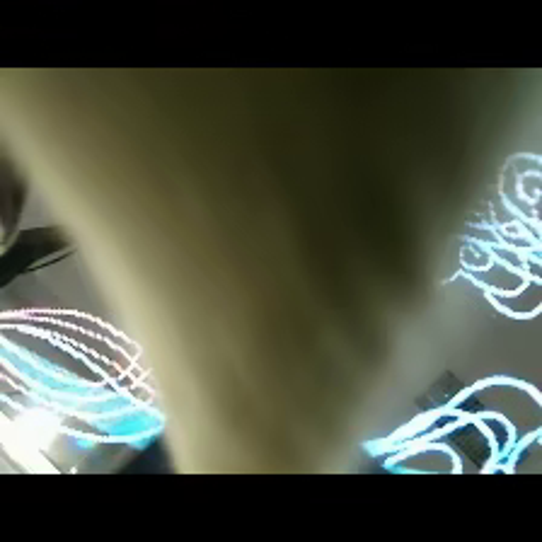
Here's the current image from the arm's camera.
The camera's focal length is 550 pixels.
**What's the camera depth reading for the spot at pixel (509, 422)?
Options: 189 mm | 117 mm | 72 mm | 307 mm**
307 mm

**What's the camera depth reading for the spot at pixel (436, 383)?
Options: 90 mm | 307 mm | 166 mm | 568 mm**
307 mm

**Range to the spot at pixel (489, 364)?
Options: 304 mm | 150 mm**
304 mm

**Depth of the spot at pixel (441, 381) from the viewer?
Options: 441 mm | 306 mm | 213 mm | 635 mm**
306 mm

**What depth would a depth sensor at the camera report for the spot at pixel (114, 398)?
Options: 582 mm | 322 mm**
322 mm

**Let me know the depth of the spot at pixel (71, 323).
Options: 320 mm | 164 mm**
320 mm

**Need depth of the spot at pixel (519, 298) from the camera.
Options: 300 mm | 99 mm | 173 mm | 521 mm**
300 mm

